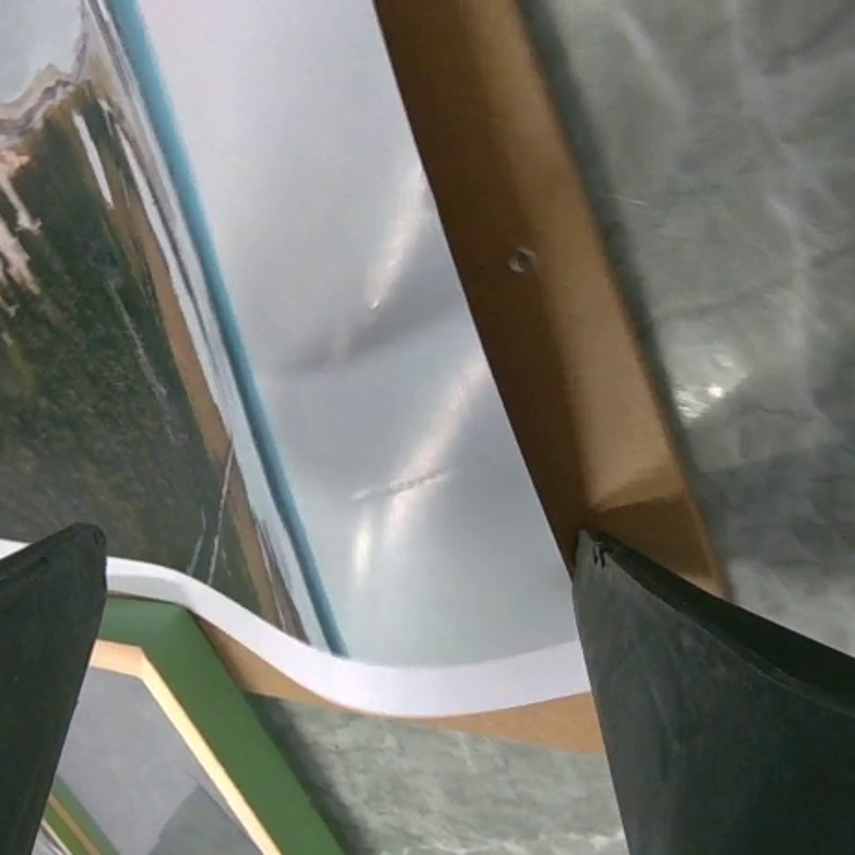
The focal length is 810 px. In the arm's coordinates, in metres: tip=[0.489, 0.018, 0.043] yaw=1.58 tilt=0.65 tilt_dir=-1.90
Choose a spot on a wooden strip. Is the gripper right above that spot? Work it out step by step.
Wooden strip: pixel (550, 313)
Spot straight below the gripper: (407, 473)
Gap right in the image ≈ 0.024 m
Gap up in the image ≈ 0.044 m
Image right, in the arm's axes = (cos(yaw), sin(yaw)) = (cos(1.58), sin(1.58)) = (-0.009, 1.000)
Image up, in the arm's axes = (-sin(yaw), cos(yaw)) = (-1.000, -0.009)
Move = gap right × image right + gap up × image up = 0.024 × (-0.009, 1.000) + 0.044 × (-1.000, -0.009) = (-0.044, 0.024) m
New position = tip + move = (0.489, 0.018) + (-0.044, 0.024) = (0.445, 0.042) m
Distance to move = √((-0.044)² + 0.024²) = 0.050 m
Lined up (within 0.02 m)? 0.050 ≥ 0.02, so no
